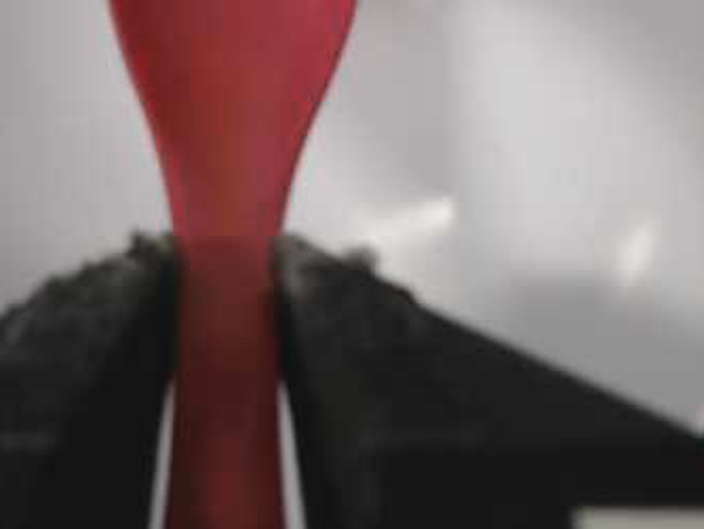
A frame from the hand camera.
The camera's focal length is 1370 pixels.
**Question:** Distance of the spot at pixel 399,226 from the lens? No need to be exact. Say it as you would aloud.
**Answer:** Twenty-four centimetres.

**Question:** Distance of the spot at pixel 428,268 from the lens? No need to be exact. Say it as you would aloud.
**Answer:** Twenty-four centimetres.

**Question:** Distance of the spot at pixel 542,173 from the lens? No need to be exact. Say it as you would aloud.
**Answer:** Twenty-three centimetres.

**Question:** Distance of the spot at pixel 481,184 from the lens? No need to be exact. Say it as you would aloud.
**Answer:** Twenty-three centimetres.

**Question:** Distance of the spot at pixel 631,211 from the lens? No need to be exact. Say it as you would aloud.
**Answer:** Twenty-one centimetres.

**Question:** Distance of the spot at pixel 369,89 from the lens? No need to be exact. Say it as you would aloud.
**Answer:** Twenty-four centimetres.

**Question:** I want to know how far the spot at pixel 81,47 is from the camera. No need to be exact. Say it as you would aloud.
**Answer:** Twenty-four centimetres.

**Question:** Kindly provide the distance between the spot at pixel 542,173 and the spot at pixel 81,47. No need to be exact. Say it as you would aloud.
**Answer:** Eight centimetres.

